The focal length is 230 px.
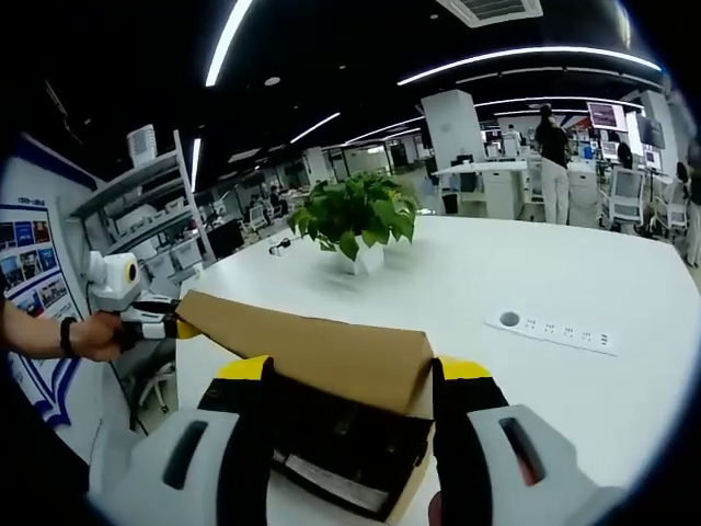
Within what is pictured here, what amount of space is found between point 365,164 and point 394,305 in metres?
5.69

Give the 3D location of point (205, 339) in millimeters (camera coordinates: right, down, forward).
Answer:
(-445, 245, 571)

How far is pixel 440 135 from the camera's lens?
15.151ft

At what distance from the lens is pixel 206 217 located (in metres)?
5.20

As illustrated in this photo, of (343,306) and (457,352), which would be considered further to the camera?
(343,306)

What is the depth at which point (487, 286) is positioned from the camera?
463mm

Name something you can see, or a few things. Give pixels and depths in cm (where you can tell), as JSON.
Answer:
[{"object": "box", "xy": [367, 483]}, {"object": "white power strip", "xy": [559, 327]}, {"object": "lid", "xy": [318, 346], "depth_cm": 12.1}, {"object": "potted plant", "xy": [356, 214], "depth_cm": 58.7}]

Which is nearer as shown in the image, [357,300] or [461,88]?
[357,300]

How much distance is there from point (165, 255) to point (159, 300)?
2134mm

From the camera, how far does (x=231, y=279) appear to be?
1.01 meters

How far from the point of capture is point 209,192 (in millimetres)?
5237

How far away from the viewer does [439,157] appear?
489.7 cm

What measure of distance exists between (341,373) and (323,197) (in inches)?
20.46

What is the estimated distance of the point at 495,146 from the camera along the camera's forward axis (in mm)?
3971

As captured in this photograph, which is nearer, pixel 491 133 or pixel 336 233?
pixel 336 233

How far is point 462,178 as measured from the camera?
13.061 feet

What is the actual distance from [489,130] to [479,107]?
2.269ft

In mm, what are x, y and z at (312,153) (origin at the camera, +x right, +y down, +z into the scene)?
(-1031, -2786, 5637)
